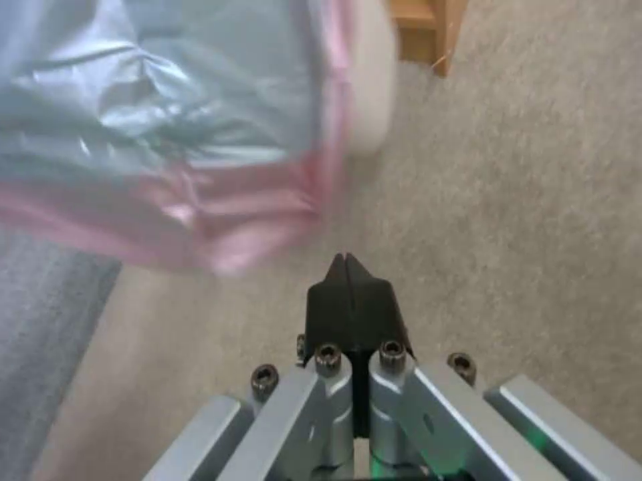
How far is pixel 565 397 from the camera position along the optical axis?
30.0 centimetres

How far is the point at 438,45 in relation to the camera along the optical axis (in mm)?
441

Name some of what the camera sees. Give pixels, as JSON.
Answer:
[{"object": "pink band", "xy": [200, 214]}]
